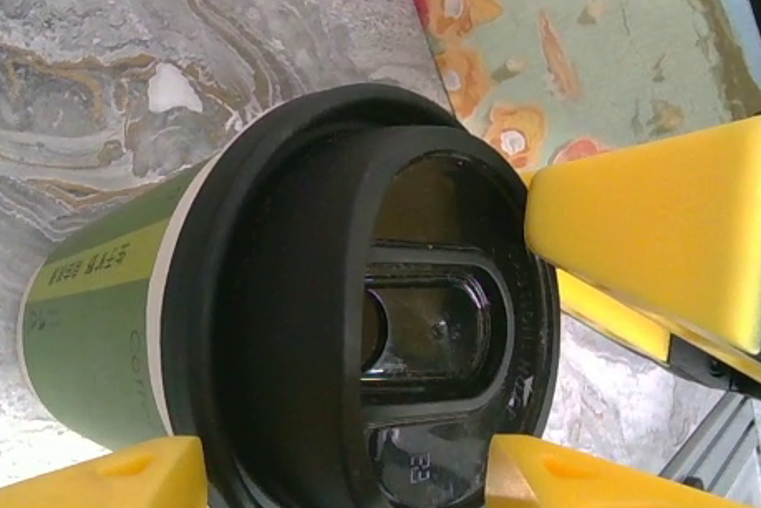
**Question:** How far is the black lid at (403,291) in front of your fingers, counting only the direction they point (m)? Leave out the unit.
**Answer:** 0.028

